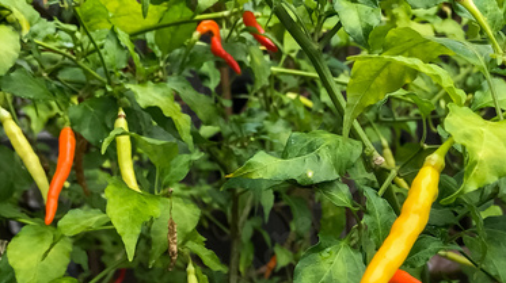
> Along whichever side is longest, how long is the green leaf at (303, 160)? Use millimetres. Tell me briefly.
About 53 mm, I think.
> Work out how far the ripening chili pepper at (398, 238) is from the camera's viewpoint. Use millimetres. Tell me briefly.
It's 385 mm away.
